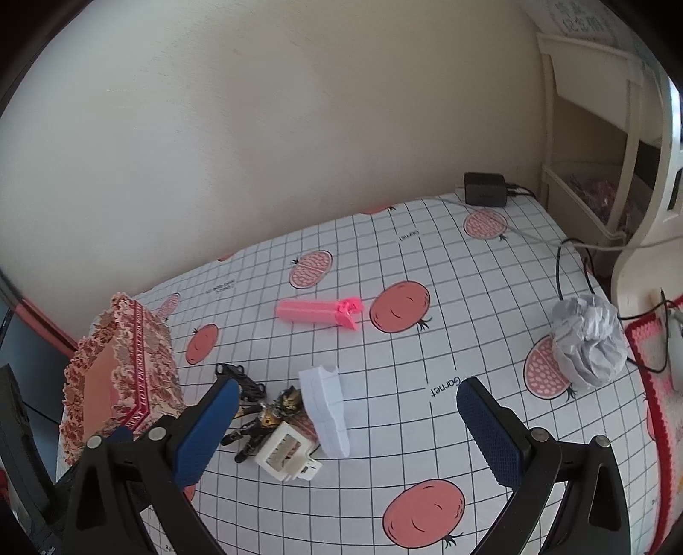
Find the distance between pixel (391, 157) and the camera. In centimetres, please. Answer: About 43.4 cm
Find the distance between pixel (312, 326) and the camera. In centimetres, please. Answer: About 30.5 cm
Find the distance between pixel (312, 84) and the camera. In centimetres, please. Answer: About 34.6 cm
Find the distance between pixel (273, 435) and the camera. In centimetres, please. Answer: About 22.1 cm
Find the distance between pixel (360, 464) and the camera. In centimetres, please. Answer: About 19.2 cm
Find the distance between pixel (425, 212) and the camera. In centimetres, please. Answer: About 34.9 cm
